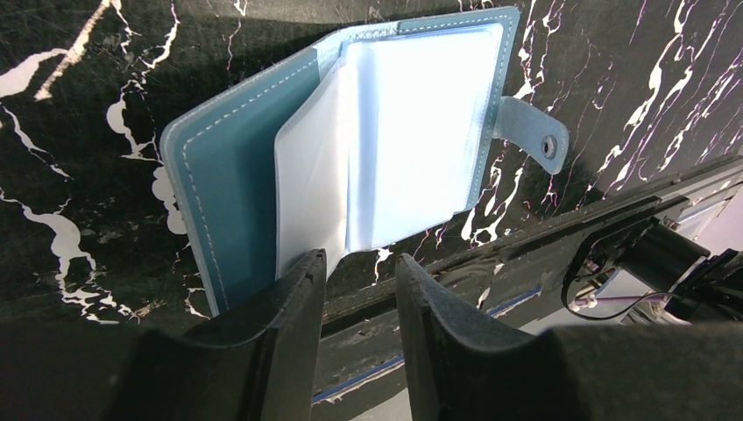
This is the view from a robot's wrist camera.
Where does the wallet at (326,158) sit laterally compared with the fingertips?
Left: 0.012 m

what's the forward distance to the wallet from the fingertips along the approach axis
A) 0.006 m
B) 0.024 m
C) 0.012 m
D) 0.003 m
B

